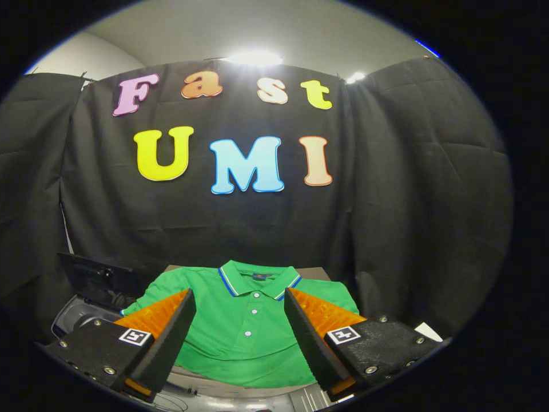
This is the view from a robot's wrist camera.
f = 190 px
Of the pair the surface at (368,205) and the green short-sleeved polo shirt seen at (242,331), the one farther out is the surface at (368,205).
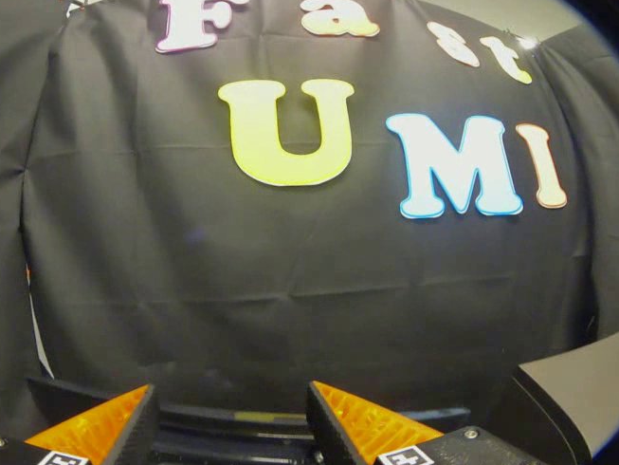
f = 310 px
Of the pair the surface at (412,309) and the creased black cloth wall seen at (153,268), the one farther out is the surface at (412,309).
